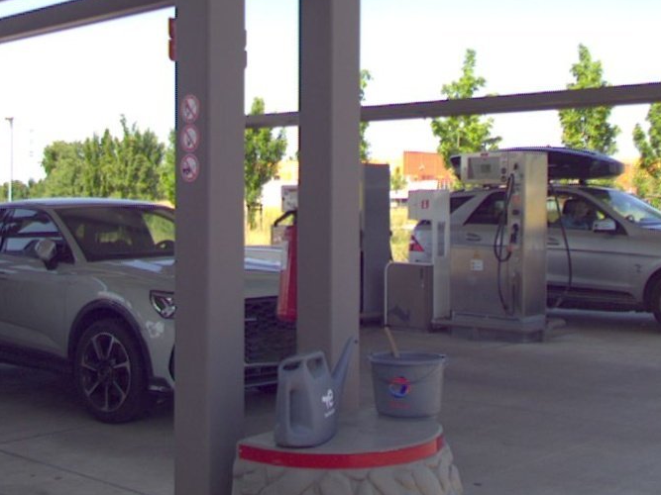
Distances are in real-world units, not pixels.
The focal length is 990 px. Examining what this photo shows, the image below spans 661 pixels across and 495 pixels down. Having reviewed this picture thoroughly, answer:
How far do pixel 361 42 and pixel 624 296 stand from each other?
859 centimetres

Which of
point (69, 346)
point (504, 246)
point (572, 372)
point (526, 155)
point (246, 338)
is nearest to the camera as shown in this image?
point (246, 338)

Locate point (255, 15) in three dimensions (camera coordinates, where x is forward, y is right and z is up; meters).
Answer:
(3.74, -0.29, 0.86)

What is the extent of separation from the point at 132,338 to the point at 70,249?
992 mm

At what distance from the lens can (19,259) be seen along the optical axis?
24.7 feet

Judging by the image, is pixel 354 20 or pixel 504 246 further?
pixel 504 246

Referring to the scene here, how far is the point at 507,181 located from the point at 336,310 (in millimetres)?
7126

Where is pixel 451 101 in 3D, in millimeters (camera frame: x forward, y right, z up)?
(32533, 3871, 4644)

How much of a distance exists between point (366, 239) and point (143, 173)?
35415 millimetres

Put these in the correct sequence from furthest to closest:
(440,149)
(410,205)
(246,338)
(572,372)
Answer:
(440,149) > (410,205) > (572,372) > (246,338)

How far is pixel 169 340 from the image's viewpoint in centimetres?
627

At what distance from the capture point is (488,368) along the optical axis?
912cm

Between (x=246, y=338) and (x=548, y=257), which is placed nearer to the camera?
(x=246, y=338)

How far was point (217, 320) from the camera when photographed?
6354 millimetres

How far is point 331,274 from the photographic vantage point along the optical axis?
13.5ft

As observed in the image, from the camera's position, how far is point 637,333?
11910mm

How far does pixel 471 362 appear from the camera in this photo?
953 cm

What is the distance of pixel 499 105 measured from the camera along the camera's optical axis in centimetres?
1076

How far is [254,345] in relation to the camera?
6483mm

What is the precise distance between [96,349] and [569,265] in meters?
7.11

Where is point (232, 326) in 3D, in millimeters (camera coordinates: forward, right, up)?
(6302, -631, -484)

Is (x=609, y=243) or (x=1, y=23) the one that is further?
(x=609, y=243)

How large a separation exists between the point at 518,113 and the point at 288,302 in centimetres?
778
